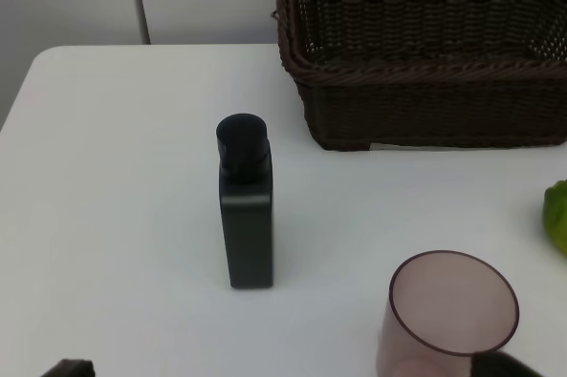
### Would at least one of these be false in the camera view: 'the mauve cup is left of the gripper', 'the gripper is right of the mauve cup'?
yes

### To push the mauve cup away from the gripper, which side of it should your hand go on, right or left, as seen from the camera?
left

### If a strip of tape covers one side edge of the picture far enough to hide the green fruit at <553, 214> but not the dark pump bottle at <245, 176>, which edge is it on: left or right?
right

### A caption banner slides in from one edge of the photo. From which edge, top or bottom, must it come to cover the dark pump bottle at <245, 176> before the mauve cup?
top

